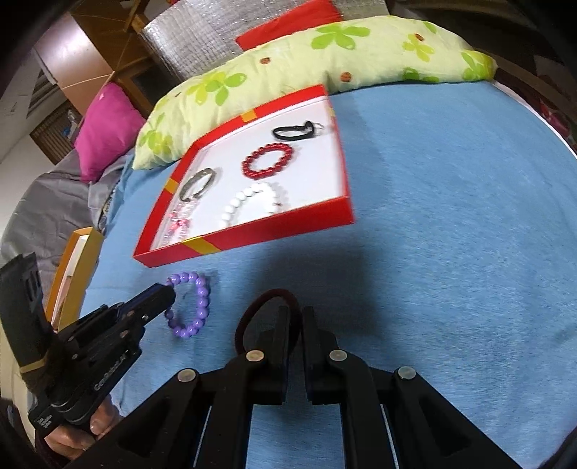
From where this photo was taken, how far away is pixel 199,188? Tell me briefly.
Maybe 0.29 meters.
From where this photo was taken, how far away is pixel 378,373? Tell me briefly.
Maybe 0.07 meters.
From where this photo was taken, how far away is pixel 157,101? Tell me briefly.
Maybe 0.71 meters.
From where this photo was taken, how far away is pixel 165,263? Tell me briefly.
Maybe 0.24 meters.
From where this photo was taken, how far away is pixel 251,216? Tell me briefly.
Maybe 0.21 meters.
